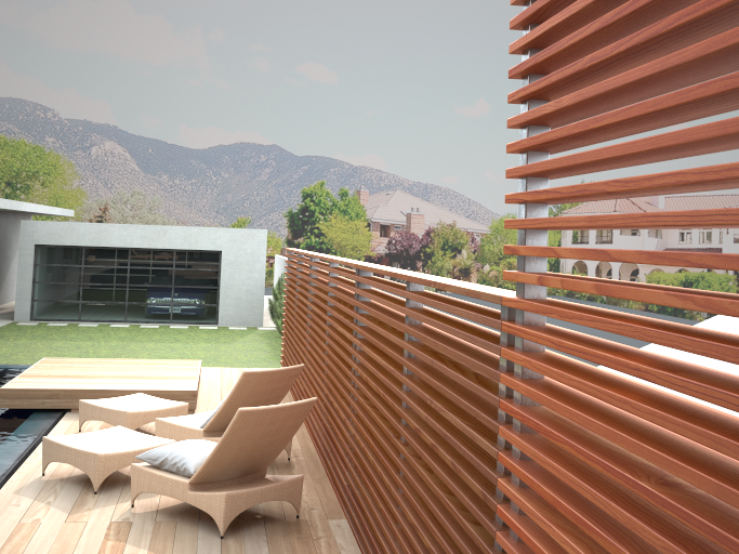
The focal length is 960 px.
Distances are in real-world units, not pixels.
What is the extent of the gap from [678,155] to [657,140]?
16cm

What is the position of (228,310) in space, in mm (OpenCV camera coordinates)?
(-4003, 913, 27618)

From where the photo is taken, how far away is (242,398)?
8.06 meters

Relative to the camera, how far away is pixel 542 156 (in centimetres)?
313

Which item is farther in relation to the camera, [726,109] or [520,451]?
[520,451]

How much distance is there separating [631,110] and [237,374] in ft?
37.8

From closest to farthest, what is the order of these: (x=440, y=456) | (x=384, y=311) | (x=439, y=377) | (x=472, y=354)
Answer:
(x=472, y=354)
(x=440, y=456)
(x=439, y=377)
(x=384, y=311)

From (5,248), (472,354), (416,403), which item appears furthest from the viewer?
(5,248)

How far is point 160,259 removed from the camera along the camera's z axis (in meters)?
27.4

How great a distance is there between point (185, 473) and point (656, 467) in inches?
188

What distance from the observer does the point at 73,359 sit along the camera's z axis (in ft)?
41.0

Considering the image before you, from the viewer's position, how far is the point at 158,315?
2747 centimetres

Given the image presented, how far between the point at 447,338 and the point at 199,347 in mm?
18062

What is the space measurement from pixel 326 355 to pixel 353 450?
6.05 ft

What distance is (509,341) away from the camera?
10.9 feet

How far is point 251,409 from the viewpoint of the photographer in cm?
621

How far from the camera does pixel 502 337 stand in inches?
132

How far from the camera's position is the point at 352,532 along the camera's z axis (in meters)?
6.49

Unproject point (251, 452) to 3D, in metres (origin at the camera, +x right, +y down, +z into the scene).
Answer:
(-0.78, 1.16, 6.58)

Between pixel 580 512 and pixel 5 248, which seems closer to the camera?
pixel 580 512

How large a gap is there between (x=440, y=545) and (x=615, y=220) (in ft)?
7.00

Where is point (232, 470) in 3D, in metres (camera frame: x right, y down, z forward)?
(-0.92, 1.28, 6.62)

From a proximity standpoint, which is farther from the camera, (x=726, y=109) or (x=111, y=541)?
(x=111, y=541)
